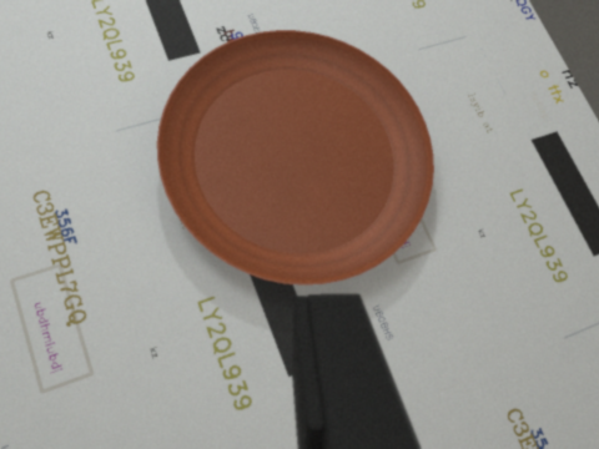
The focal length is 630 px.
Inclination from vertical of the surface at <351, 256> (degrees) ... 63 deg
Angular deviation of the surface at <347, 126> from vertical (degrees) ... 90 deg
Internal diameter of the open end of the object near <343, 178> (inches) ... 5 in
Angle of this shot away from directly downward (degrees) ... 21 deg
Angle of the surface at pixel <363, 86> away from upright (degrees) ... 65 deg
